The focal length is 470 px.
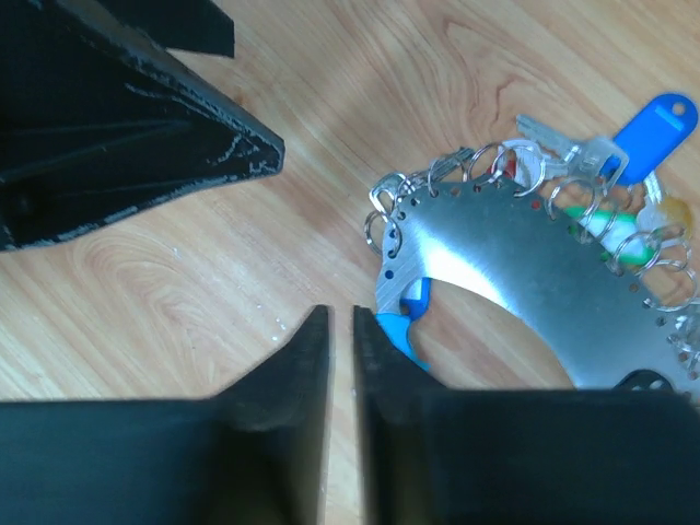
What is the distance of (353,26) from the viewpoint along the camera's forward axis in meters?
0.229

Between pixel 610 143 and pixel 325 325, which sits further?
pixel 610 143

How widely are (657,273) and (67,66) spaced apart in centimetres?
23.9

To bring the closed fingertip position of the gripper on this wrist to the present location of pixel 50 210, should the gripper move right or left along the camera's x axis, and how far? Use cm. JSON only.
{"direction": "left", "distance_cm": 7.2}

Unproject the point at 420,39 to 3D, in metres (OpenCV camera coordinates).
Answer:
(0.034, -0.107, 0.225)

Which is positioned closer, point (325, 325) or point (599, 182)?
point (325, 325)

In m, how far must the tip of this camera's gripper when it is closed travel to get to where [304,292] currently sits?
0.091

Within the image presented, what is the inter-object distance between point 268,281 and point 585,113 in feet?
0.565

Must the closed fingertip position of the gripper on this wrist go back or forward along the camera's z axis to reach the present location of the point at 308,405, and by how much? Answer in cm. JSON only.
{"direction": "back", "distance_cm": 6.6}

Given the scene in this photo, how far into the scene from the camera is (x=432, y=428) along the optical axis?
0.038 metres

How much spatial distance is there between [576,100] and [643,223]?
0.064 m

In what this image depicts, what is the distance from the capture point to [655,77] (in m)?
0.212

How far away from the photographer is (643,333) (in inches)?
8.44

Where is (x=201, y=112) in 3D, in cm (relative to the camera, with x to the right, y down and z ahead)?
(-3.9, -4.0, 12.4)

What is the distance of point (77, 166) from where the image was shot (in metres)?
0.121

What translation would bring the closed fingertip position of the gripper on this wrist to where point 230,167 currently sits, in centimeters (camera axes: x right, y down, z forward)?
(-2.9, -4.6, -0.7)

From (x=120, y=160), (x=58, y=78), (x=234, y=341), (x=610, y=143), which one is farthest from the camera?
(x=234, y=341)

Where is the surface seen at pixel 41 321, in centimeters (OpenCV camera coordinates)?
(-17.3, 3.3, 25.9)

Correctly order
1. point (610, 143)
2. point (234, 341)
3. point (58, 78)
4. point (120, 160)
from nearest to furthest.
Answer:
point (58, 78) → point (120, 160) → point (610, 143) → point (234, 341)

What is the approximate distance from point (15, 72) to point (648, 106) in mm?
237

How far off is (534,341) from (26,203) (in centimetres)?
20.8

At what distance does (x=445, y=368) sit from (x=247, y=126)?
0.153 meters

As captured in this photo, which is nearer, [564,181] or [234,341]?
[564,181]

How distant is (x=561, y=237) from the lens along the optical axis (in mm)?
217

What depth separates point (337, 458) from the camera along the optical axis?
241 mm

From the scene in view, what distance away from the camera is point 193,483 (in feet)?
0.111

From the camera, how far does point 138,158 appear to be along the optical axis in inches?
5.00
